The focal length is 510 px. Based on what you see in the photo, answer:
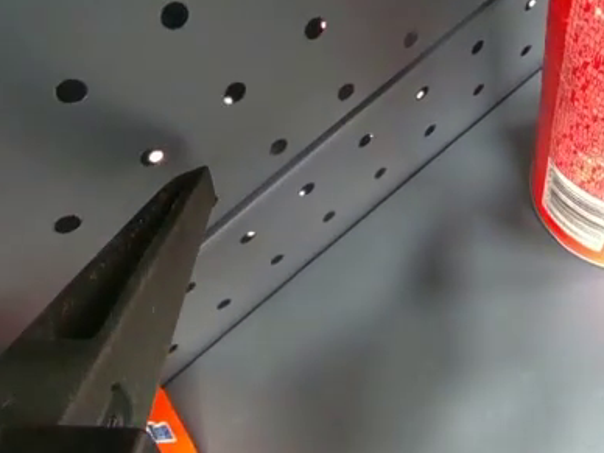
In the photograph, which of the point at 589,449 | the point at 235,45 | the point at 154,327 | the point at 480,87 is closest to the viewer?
the point at 154,327

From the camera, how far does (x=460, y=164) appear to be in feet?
0.645

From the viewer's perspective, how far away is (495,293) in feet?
0.571

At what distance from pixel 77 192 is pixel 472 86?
0.134 meters

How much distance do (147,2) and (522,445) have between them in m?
0.159

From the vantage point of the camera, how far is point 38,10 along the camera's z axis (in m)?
0.093

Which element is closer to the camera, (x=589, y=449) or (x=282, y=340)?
(x=589, y=449)

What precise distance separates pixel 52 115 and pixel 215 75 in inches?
1.38

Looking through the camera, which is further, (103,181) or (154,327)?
(103,181)

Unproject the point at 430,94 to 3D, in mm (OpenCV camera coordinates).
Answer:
(44, -45, 169)

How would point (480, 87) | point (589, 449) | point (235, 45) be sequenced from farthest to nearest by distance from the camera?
1. point (480, 87)
2. point (589, 449)
3. point (235, 45)

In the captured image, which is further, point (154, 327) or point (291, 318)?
point (291, 318)

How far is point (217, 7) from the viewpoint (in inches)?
4.34

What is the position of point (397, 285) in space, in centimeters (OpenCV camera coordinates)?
(3.6, 2.2, 18.8)

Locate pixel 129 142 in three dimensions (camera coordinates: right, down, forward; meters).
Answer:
(-0.038, -0.019, 0.123)

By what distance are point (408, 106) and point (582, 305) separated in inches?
3.53

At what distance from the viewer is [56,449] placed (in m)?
0.067

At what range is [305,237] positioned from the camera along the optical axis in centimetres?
19.1

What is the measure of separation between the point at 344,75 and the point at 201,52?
0.043 meters

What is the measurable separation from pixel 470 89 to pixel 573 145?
6.2cm

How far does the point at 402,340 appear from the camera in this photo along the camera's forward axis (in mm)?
180

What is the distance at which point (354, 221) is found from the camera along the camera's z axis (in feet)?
0.657

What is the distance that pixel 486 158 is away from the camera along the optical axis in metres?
0.194
